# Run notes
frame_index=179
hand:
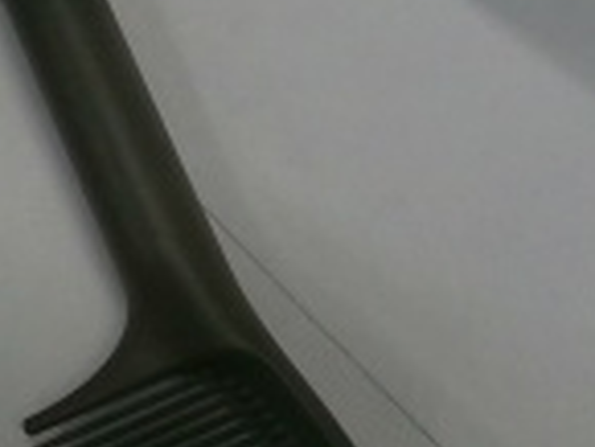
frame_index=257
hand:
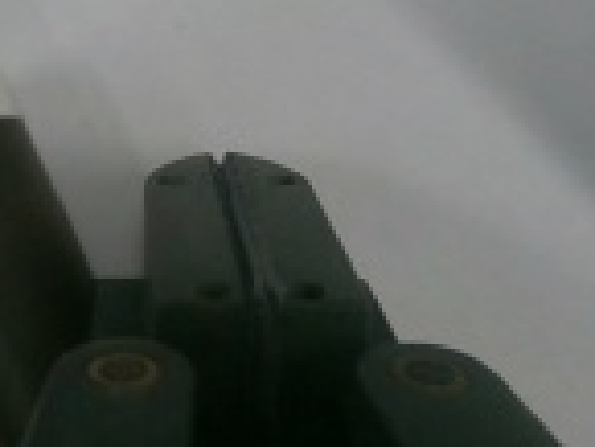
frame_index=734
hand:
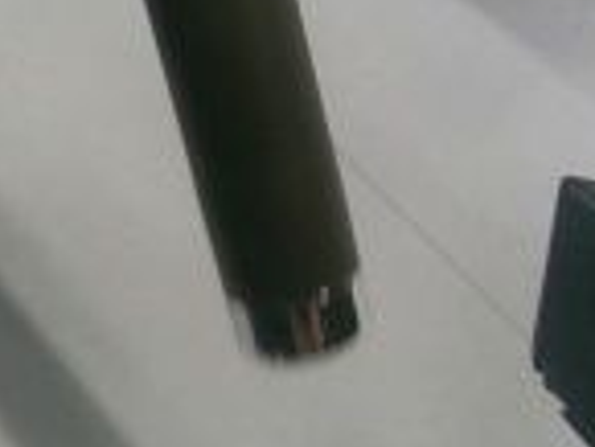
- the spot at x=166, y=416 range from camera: 19.9 cm.
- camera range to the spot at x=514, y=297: 23.1 cm.
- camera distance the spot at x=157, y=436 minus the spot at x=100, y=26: -5.1 cm.
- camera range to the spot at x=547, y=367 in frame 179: 16.9 cm.
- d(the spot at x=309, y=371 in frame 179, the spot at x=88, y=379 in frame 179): 4.0 cm.
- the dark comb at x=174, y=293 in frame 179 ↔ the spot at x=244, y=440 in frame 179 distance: 2.8 cm.
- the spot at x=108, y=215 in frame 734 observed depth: 22.0 cm.
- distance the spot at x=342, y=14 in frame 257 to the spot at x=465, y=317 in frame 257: 4.1 cm.
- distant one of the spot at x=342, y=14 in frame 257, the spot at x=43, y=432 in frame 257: The spot at x=342, y=14 in frame 257.
